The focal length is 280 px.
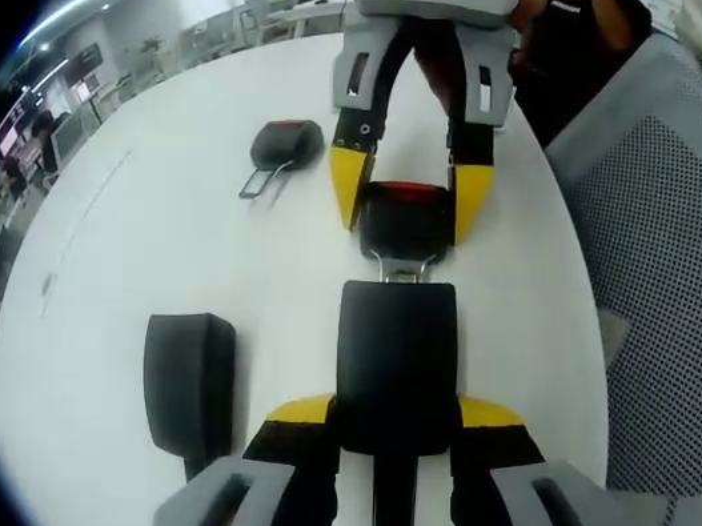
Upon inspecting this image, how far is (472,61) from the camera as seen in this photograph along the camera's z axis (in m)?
0.109

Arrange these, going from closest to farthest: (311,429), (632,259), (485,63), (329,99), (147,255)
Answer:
(311,429), (485,63), (632,259), (147,255), (329,99)

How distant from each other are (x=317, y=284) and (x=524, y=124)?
0.902 feet

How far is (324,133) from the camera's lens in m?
0.242

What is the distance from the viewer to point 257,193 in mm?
195

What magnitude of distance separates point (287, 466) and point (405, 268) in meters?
0.119

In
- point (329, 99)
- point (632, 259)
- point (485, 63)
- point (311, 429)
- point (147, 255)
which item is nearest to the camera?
point (311, 429)

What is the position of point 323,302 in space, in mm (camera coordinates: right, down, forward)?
(-16, 22, 155)

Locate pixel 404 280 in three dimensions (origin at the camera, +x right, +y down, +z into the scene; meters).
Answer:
(0.029, 0.010, 0.153)

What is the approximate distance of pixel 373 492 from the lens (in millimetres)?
99

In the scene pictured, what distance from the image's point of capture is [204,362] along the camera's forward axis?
0.117 metres

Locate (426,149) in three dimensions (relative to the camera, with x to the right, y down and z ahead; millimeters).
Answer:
(61, -95, 217)

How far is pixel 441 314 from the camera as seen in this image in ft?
0.347

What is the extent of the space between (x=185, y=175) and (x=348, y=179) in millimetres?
196

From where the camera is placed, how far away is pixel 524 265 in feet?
0.498

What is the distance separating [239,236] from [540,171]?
0.819 feet

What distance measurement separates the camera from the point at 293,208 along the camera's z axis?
0.638 ft

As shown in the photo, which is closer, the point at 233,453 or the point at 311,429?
the point at 311,429

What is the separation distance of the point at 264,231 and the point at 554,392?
205 mm

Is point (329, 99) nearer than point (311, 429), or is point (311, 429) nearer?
point (311, 429)

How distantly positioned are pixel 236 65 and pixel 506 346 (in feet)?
2.103

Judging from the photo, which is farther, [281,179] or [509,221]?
[281,179]

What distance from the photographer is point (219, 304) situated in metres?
0.162
